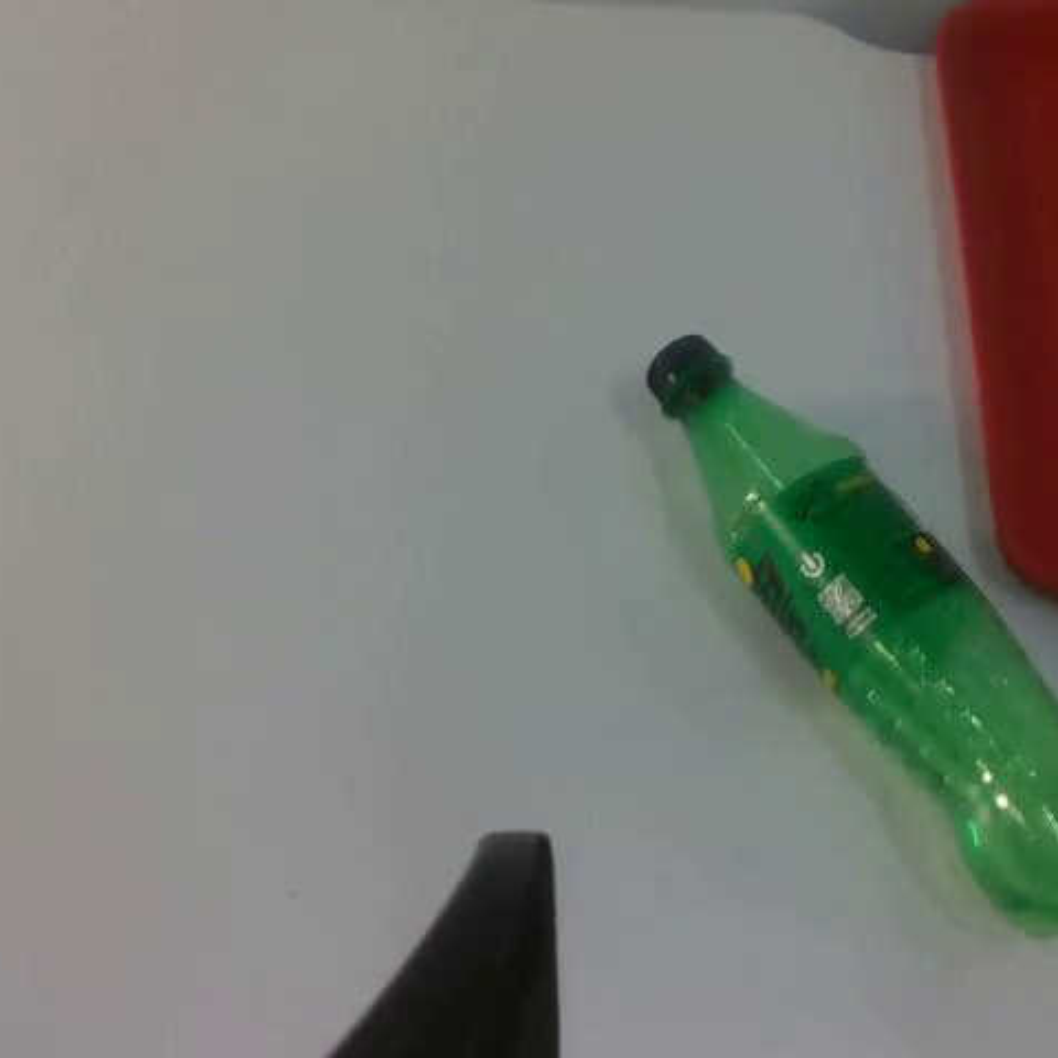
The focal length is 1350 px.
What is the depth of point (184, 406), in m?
0.506
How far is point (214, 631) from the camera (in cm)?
45.6
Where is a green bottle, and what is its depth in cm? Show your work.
Pixel: (1056, 814)
Edges: (823, 674), (957, 569)
Size in the image = √((957 - 823)² + (674 - 569)²) = 170 px
True size ≈ 5.4 cm
Depth = focal length · true size / size in the image = 1350 · 5.4 / 170 = 42.9 cm
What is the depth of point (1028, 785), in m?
0.407
